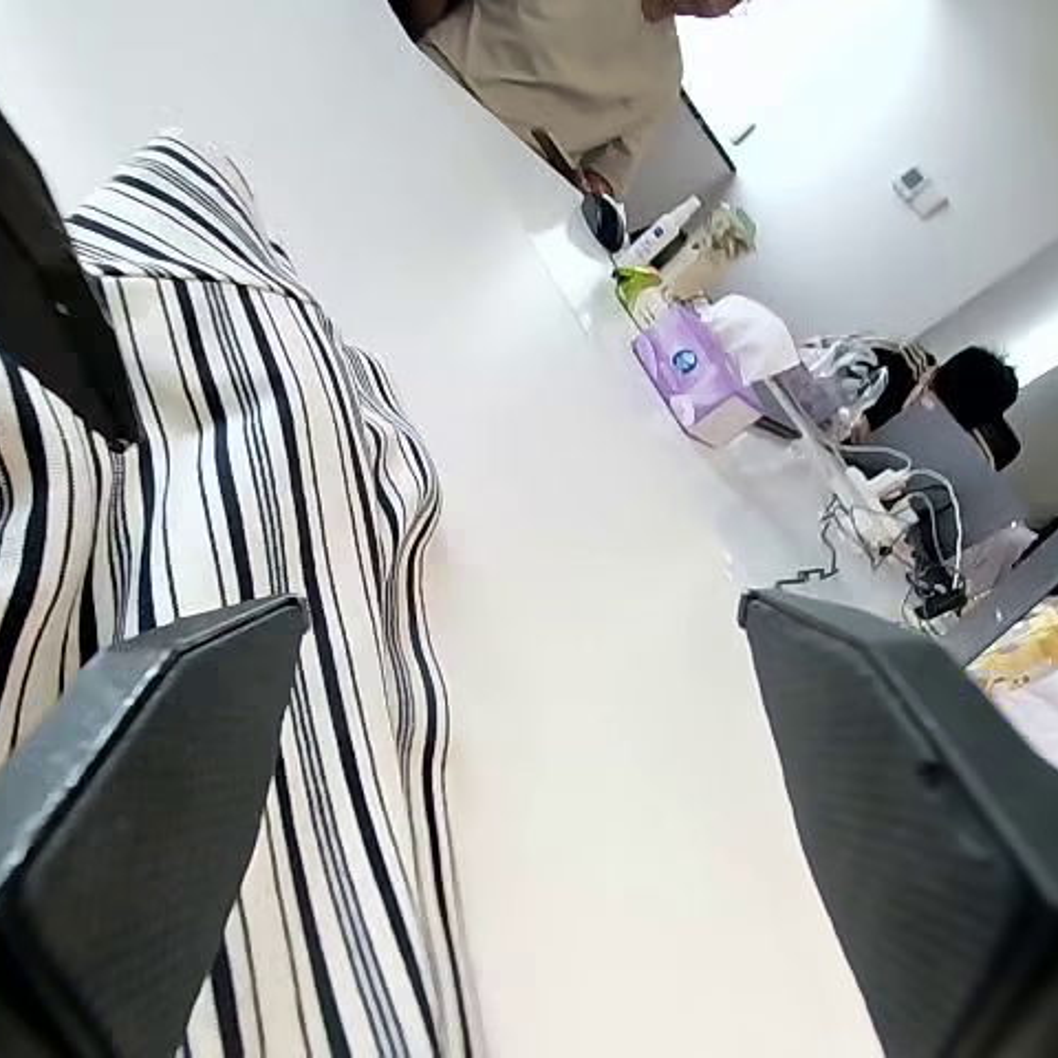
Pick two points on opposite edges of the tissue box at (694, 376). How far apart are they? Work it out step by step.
Physical span ≈ 14.8 cm
Edge pixels: (656, 321), (735, 435)
Span in pixels = √((735 - 656)² + (435 - 321)²) = 139 px
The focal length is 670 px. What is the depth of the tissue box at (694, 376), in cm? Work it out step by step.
Depth = focal length × physical span / span in pixels = 670 × 14.8 / 139 = 71.3 cm
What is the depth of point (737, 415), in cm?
70.8
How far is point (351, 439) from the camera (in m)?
0.231
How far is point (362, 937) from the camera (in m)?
0.157
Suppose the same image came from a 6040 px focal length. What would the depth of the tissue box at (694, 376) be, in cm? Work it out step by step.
Depth = focal length × physical span / span in pixels = 6040 × 14.8 / 139 = 643.1 cm
